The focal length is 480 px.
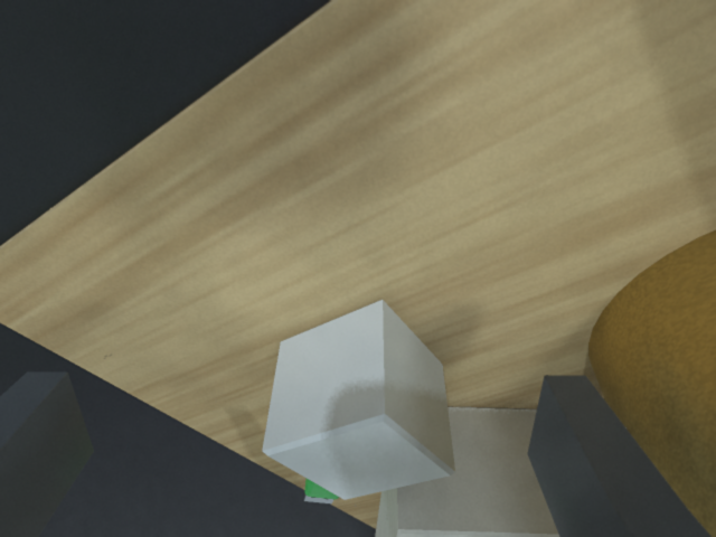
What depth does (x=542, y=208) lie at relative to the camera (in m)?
0.101

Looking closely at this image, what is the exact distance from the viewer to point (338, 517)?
0.795 ft

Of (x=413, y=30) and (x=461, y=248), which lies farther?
(x=461, y=248)

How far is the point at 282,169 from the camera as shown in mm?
96

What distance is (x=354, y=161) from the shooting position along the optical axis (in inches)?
3.70

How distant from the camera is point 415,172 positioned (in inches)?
3.76

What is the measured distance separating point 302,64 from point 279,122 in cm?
1.2

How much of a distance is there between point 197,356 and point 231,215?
0.056 m

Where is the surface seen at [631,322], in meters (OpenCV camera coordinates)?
(0.064, 0.013, 0.112)

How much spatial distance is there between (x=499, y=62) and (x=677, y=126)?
3.6 cm

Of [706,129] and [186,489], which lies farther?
[186,489]

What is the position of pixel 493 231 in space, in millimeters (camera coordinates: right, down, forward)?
(30, -8, 105)

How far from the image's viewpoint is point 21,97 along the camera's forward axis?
89 mm

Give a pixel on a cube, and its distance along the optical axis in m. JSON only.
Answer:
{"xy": [360, 406], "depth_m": 0.103}

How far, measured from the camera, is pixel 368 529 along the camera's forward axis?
254mm

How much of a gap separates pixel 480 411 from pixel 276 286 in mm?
82

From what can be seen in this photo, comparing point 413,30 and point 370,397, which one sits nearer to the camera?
point 413,30

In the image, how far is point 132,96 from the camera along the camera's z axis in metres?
0.089
